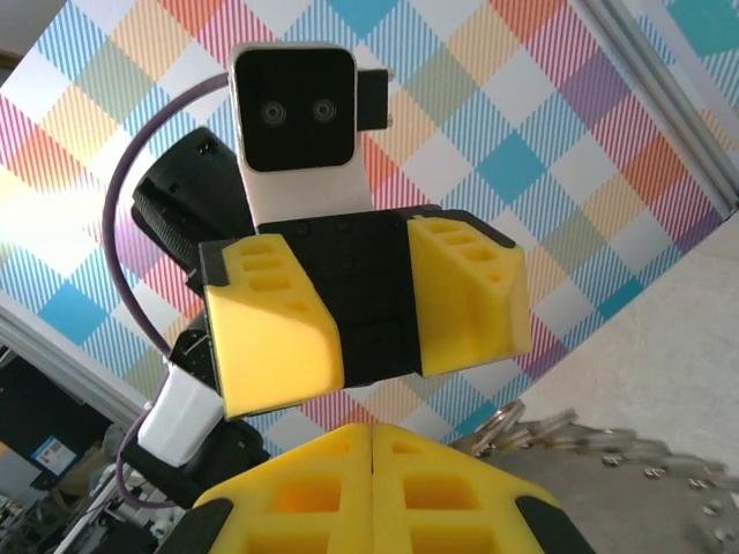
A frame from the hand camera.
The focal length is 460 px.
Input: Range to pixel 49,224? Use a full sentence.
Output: The z-distance from the camera to pixel 49,224 is 0.726 metres.
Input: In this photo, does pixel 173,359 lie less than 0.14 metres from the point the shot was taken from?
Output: Nope.
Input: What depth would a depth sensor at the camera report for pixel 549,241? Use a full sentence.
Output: The z-distance from the camera to pixel 549,241 is 0.781 metres.
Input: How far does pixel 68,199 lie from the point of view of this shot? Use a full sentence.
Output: In this image, the depth of pixel 68,199 is roughly 0.716 metres.
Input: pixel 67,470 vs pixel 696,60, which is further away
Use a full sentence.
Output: Between pixel 67,470 and pixel 696,60, the more distant from the lens is pixel 67,470.
